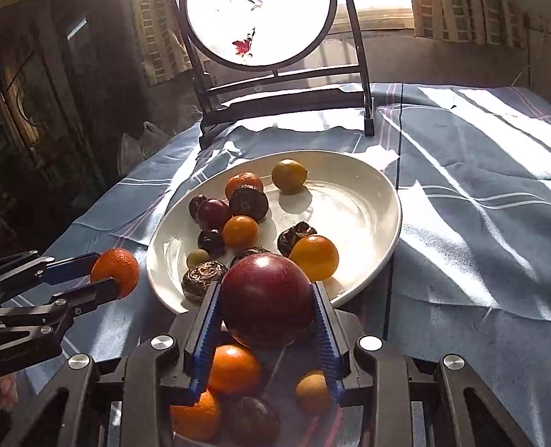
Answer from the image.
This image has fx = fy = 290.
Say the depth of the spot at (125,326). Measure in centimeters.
24.5 centimetres
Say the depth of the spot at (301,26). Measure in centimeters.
43.3 centimetres
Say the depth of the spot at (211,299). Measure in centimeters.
10.7 centimetres
